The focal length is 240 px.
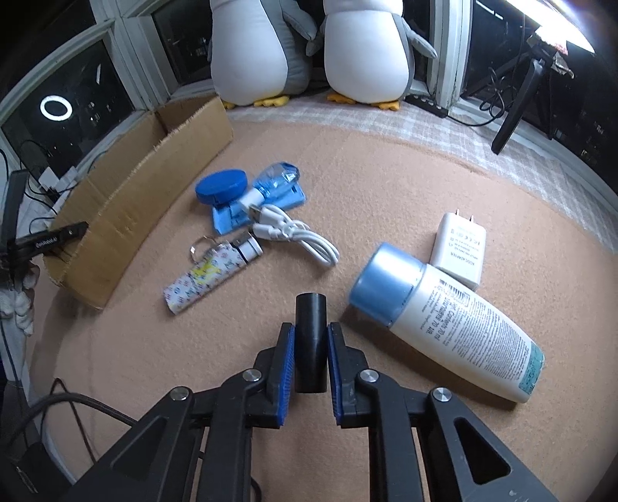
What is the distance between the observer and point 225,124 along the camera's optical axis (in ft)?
0.764

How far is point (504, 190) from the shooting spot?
0.175 meters

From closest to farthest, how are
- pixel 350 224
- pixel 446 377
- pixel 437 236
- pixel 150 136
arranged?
pixel 446 377 → pixel 437 236 → pixel 350 224 → pixel 150 136

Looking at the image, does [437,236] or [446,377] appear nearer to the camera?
[446,377]

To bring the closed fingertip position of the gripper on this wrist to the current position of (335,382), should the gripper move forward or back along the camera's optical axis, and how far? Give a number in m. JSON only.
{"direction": "back", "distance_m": 0.051}

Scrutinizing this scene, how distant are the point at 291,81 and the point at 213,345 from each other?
35.4cm

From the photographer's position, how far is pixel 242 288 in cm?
15.8

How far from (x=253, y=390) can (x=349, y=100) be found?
35.0 centimetres

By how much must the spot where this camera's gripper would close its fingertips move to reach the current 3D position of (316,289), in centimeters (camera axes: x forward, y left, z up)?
(2.2, -0.3, 2.2)

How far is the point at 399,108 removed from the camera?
26.3 cm

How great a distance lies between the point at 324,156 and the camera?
0.216m

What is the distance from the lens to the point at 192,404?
0.060 metres

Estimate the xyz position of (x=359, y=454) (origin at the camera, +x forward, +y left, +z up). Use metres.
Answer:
(0.101, -0.027, -0.105)

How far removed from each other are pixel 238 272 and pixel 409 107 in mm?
320

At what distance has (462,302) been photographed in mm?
107

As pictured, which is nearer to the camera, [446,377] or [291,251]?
[446,377]

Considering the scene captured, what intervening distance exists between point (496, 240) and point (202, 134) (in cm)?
30.0

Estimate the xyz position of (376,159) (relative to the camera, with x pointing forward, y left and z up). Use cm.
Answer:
(20.6, -6.4, 10.4)

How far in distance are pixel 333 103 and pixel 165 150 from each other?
0.783ft

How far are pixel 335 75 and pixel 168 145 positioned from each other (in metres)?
0.231

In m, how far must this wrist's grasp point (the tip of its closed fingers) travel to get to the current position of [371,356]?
0.037

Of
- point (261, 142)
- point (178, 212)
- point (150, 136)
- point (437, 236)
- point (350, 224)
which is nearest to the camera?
point (437, 236)

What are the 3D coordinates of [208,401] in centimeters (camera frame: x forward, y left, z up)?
(6.6, 3.5, -4.5)

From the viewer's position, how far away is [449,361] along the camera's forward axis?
103 millimetres

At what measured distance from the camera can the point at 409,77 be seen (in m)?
0.221

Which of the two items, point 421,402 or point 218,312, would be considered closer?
point 421,402

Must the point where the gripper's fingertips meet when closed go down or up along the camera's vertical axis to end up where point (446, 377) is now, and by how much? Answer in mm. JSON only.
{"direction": "down", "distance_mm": 29}
